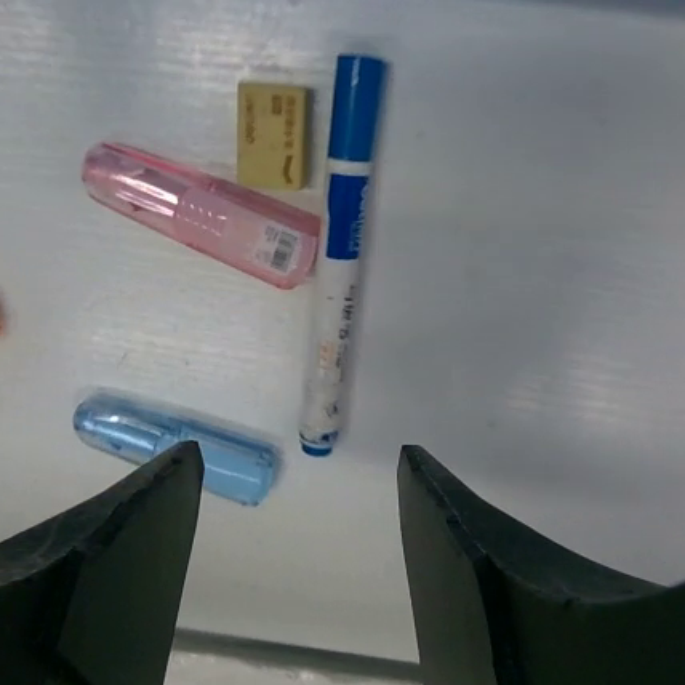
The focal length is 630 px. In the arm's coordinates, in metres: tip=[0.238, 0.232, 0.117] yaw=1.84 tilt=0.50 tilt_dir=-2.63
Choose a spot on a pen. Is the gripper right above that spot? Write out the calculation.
Pen: at (359, 72)
Going straight down, the gripper lands at: (337, 341)
Gap right in the image ≈ 0.006 m
Gap up in the image ≈ 0.089 m
Image right, in the arm's axes = (cos(yaw), sin(yaw)) = (cos(1.84), sin(1.84)) = (-0.266, 0.964)
Image up, in the arm's axes = (-sin(yaw), cos(yaw)) = (-0.964, -0.266)
Move = gap right × image right + gap up × image up = 0.006 × (-0.266, 0.964) + 0.089 × (-0.964, -0.266) = (-0.087, -0.018) m
Target = tip + move = (0.238, 0.232) + (-0.087, -0.018) = (0.151, 0.214) m
Length of the move = √((-0.087)² + (-0.018)²) = 0.089 m
Lined up (within 0.02 m)? 0.089 ≥ 0.02, so no
